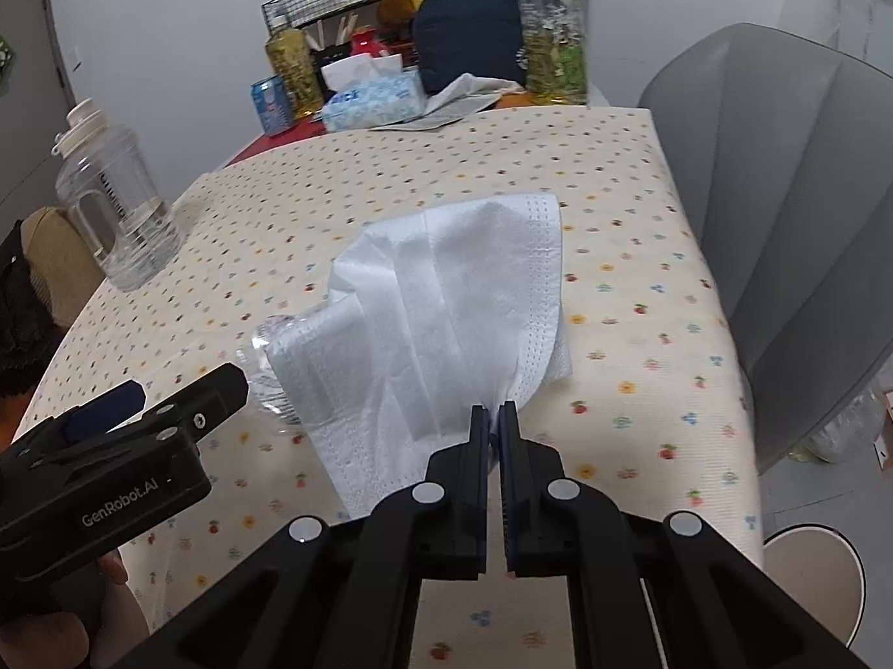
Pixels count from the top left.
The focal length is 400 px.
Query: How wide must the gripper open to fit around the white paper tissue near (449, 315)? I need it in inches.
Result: 2.6 in
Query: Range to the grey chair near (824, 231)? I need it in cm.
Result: 33.5 cm
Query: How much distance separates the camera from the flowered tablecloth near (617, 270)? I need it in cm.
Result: 23.9 cm
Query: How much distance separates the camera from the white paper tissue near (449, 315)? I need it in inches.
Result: 4.7 in
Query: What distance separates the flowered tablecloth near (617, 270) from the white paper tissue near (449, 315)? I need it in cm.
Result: 15.4 cm
